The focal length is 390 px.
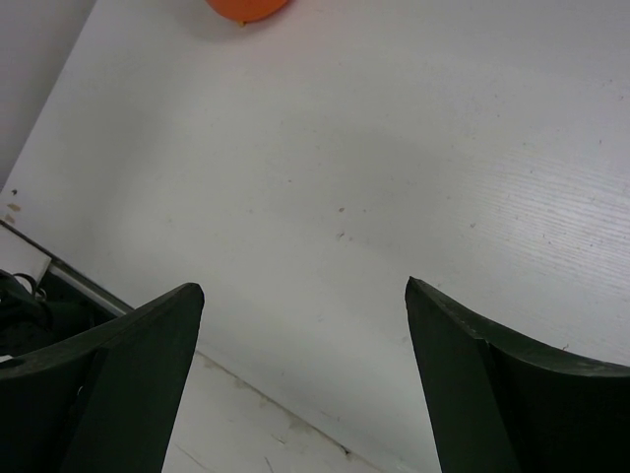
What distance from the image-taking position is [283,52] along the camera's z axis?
47.1 cm

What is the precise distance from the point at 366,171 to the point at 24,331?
0.38 m

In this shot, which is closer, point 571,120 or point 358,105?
point 571,120

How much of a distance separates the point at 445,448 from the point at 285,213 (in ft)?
1.12

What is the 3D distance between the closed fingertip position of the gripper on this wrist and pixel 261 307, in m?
0.28

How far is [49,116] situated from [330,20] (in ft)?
1.50

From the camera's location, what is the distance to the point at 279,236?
1.397ft

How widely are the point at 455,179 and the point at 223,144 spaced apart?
273 millimetres

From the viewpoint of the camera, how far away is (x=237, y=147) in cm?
46.7

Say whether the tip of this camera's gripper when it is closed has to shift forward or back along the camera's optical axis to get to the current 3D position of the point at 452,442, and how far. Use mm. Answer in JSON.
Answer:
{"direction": "back", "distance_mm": 49}

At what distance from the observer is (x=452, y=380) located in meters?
0.10

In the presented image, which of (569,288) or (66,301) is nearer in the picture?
(569,288)

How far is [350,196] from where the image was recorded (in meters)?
0.41

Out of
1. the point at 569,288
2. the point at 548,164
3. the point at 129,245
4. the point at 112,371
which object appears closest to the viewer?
the point at 112,371

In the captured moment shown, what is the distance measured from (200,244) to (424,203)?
0.26 m

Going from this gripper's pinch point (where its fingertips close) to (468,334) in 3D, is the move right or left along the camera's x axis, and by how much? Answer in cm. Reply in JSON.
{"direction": "right", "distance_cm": 4.0}

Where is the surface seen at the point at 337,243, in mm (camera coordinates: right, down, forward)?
(21, 5, 403)

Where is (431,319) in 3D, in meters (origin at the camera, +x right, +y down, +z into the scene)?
(0.034, 0.024, 0.116)

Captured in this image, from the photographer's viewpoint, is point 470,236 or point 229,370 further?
point 229,370

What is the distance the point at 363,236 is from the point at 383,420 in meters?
0.17

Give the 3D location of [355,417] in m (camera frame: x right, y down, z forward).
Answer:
(0.037, 0.167, 0.364)

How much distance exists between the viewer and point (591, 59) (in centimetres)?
35.5

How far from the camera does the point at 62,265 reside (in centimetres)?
53.0

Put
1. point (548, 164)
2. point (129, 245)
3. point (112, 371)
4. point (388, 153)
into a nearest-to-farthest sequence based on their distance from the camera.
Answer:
point (112, 371), point (548, 164), point (388, 153), point (129, 245)

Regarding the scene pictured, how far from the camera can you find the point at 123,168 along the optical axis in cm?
52.3

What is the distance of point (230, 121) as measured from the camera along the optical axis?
47.7 centimetres

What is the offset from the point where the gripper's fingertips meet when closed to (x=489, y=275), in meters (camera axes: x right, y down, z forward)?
(0.161, 0.013, 0.201)
